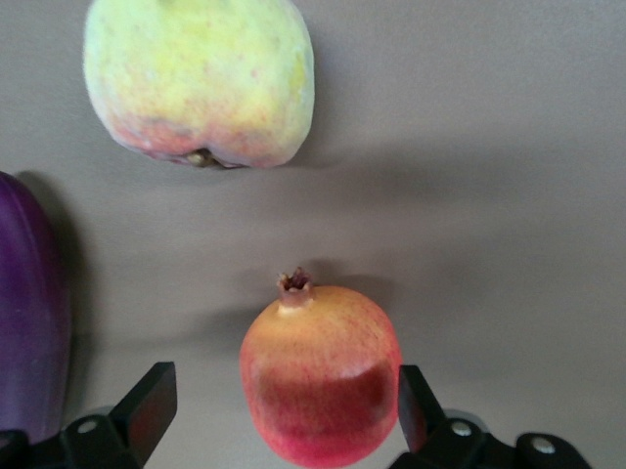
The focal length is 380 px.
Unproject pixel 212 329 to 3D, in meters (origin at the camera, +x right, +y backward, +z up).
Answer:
(-0.057, -0.208, -0.052)

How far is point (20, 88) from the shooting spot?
0.561 feet

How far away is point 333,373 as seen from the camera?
5.64 inches

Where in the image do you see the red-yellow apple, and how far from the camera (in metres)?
(318, 375), 0.143 metres

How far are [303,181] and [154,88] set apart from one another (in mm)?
90

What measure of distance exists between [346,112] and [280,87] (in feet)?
0.223

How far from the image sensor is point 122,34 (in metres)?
0.103

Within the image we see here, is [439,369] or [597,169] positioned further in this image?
[439,369]

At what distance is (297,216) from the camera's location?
19.0cm

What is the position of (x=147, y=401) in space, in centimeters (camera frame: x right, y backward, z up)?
(-5.6, -12.4, -5.5)

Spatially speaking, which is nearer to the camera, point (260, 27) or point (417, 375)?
point (260, 27)

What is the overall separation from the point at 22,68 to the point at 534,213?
25.2 centimetres

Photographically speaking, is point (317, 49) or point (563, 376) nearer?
point (317, 49)

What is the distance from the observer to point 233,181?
18.5cm

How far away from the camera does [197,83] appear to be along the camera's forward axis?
10.6 centimetres

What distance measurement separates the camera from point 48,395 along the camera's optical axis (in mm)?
187

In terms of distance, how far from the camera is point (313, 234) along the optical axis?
0.634 ft

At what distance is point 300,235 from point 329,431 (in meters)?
0.091
